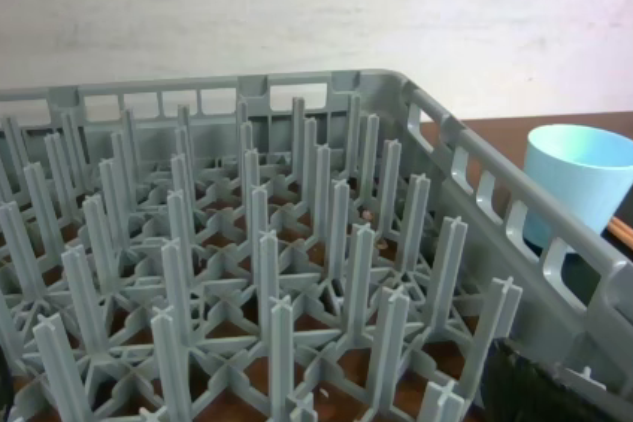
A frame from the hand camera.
To keep the cup in view, which half of the photo should you cover, the left or right?
A. left
B. right
A.
If the wrist camera were remounted upside down, on which side of the gripper would the cup show up in its photos, right or left?
A. left
B. right
A.
